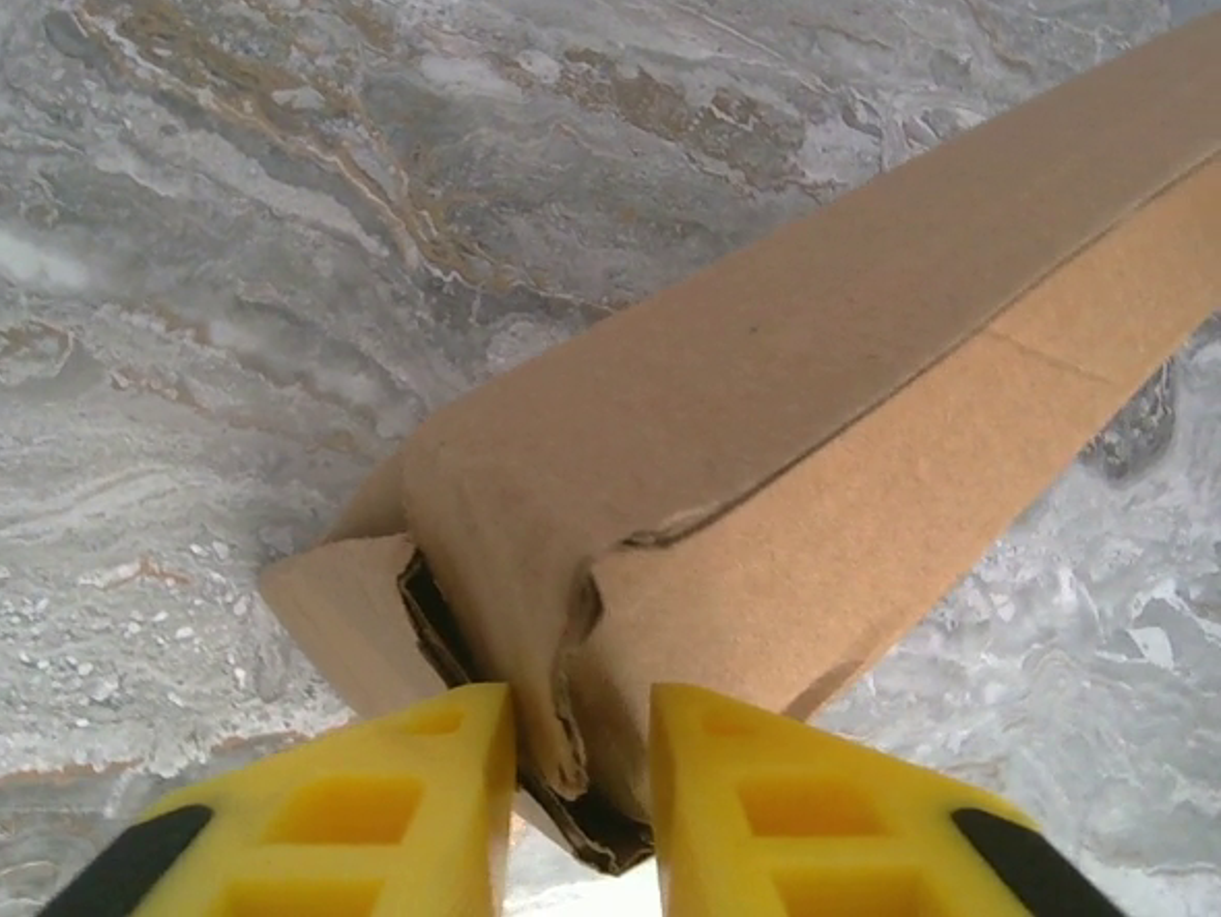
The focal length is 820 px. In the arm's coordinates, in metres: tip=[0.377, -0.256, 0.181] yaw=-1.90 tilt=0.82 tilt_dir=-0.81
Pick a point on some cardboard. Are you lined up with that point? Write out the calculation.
Cardboard: pixel (739, 483)
Spot straight below the gripper: (580, 729)
Gap right in the image ≈ 0.007 m
Gap up in the image ≈ 0.026 m
Image right, in the arm's axes = (cos(yaw), sin(yaw)) = (cos(-1.90), sin(-1.90)) = (-0.323, -0.946)
Image up, in the arm's axes = (-sin(yaw), cos(yaw)) = (0.946, -0.323)
Move = gap right * image right + gap up * image up = 0.007 * (-0.323, -0.946) + 0.026 * (0.946, -0.323) = (0.022, -0.015) m
Goal = tip + move = (0.377, -0.256) + (0.022, -0.015) = (0.399, -0.271) m
Length of the move = sqrt(0.022^2 + (-0.015)^2) = 0.027 m
Lined up (within 0.02 m)? 0.027 >= 0.02, so no
